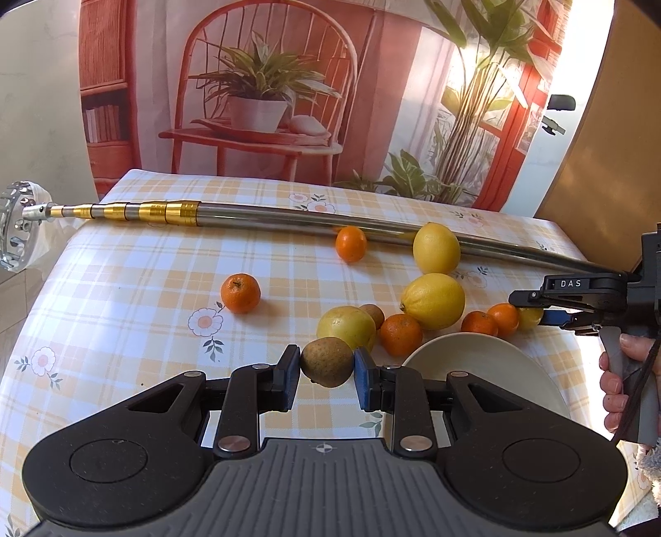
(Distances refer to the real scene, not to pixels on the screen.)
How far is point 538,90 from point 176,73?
0.892 metres

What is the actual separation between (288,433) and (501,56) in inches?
32.55

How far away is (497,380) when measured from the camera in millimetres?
250

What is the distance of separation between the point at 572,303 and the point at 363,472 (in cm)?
28.3

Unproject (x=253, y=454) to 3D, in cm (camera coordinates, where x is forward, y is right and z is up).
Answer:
(5.7, -1.5, -3.7)

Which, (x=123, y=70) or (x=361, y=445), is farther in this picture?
(x=123, y=70)

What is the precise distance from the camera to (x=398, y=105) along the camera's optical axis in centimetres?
62.5

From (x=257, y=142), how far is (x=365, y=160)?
27.1 cm

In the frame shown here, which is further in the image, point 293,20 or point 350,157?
point 350,157

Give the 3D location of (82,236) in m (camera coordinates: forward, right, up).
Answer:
(0.300, -0.307, 0.054)

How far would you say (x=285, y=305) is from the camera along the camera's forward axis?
0.940 feet

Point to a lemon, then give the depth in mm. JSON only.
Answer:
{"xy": [433, 300], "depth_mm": 260}

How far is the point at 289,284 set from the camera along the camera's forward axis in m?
0.306

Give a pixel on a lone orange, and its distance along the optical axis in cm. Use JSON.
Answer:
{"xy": [241, 292], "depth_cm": 25.5}

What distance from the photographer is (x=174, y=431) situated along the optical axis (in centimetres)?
6.0

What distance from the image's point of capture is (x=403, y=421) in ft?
0.229

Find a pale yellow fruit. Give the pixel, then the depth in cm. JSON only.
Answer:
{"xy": [345, 326], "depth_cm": 22.8}

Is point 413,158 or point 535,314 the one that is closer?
point 535,314

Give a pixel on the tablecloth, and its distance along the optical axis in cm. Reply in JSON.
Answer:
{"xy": [124, 314], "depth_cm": 24.2}

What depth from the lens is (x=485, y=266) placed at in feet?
1.276

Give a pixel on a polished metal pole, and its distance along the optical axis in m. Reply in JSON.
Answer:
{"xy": [289, 217], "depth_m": 0.348}

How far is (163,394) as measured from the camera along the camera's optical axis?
7.9 centimetres

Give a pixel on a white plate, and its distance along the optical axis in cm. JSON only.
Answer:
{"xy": [488, 363], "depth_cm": 25.9}
